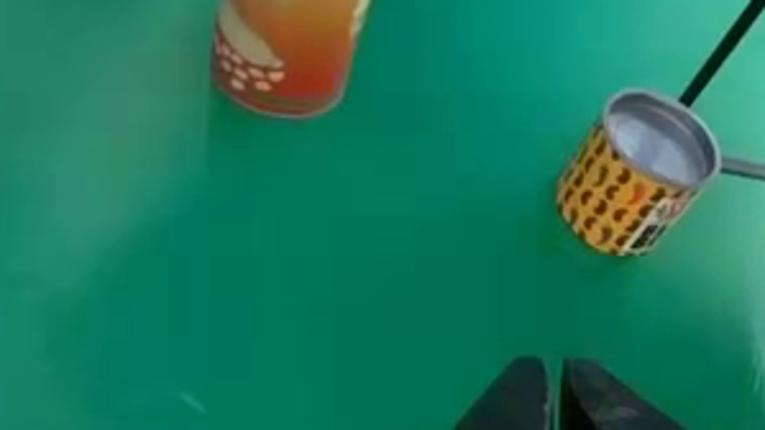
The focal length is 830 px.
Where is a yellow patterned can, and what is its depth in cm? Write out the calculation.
Position in the image: (646, 162)
Opposite edges: (579, 236), (686, 109)
Apparent size = √((686 - 579)² + (236 - 109)²) = 166 px
Real size ≈ 8.5 cm
Depth = focal length · real size / apparent size = 830 · 8.5 / 166 = 42.5 cm
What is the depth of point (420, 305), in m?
0.37
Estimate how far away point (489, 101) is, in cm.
46.7
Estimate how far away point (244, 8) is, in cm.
36.2
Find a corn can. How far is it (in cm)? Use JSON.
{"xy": [295, 19], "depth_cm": 36.0}
